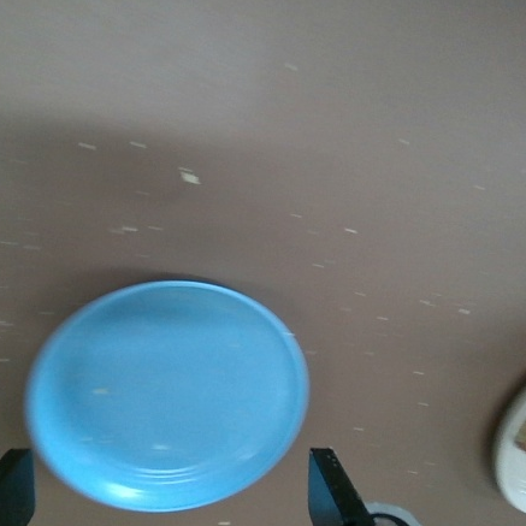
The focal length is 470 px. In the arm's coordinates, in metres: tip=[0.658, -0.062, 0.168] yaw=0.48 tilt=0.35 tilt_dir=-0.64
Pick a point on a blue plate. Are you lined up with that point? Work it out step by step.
Blue plate: at (170, 392)
Going straight down, the gripper lands at: (148, 284)
Gap right in the image: about 0.011 m
Gap up in the image: about -0.096 m
Image right, in the arm's axes = (cos(yaw), sin(yaw)) = (cos(0.48), sin(0.48)) = (0.887, 0.462)
Image up, in the arm's axes = (-sin(yaw), cos(yaw)) = (-0.462, 0.887)
Move = gap right * image right + gap up * image up = 0.011 * (0.887, 0.462) + (-0.096) * (-0.462, 0.887) = (0.054, -0.080) m
New position = tip + move = (0.658, -0.062) + (0.054, -0.080) = (0.712, -0.142) m
Length of the move = sqrt(0.054^2 + (-0.080)^2) = 0.097 m
Lined up (within 0.02 m)? 0.097 >= 0.02, so no
